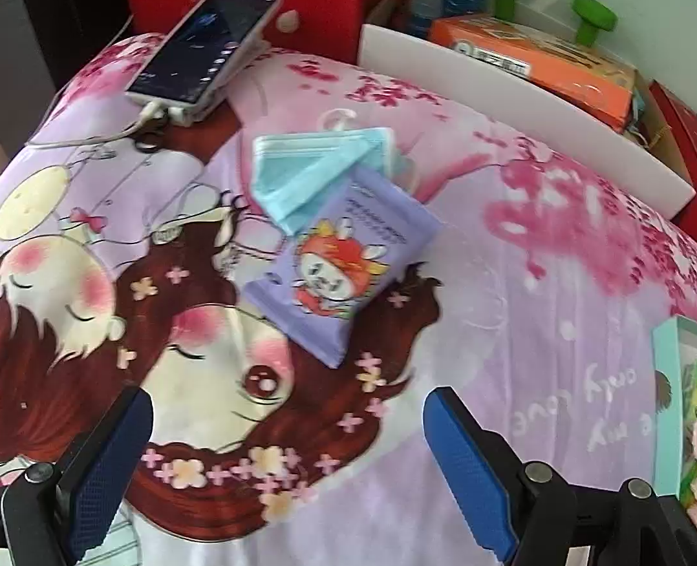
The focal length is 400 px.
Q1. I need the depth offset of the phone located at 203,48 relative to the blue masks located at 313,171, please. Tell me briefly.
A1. About 4.6cm further away.

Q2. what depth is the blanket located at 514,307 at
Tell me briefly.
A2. 24.4cm.

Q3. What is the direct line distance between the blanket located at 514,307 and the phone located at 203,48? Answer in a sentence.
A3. The distance is about 31.1cm.

